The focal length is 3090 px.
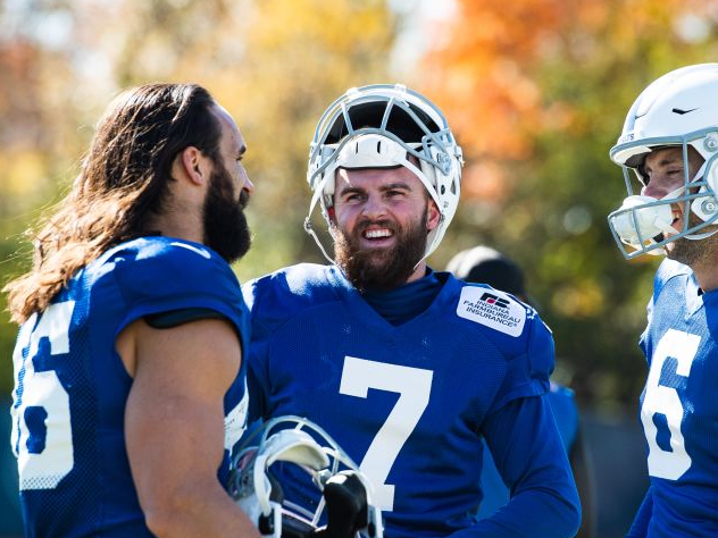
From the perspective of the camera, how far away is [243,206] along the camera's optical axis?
253 inches

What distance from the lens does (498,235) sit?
5441cm

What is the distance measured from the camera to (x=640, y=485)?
38.2 metres

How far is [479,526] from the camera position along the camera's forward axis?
6.77 metres

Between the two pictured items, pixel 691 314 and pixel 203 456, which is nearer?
pixel 203 456

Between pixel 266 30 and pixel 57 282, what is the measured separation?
50.9m

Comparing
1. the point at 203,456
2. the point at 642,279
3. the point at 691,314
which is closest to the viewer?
the point at 203,456

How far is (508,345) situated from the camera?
713 cm

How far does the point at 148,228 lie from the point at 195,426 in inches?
29.0

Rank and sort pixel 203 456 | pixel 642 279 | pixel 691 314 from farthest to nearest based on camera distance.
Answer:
pixel 642 279 → pixel 691 314 → pixel 203 456

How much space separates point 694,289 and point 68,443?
1742mm

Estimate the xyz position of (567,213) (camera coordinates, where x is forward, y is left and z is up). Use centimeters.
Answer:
(5154, -348, 92)

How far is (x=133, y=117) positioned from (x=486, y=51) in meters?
48.5

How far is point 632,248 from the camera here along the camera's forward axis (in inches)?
269

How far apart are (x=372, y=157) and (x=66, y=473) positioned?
5.90ft

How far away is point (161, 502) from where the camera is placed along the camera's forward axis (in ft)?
17.3

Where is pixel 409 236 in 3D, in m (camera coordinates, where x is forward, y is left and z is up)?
(7.18, -0.12, 0.08)

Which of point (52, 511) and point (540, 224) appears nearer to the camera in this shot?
point (52, 511)

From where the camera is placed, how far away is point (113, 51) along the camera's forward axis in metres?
60.9

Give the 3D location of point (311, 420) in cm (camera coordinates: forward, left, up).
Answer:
(697, 11, -34)

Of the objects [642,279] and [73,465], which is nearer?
[73,465]

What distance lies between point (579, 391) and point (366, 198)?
4371 cm

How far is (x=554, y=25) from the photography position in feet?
176
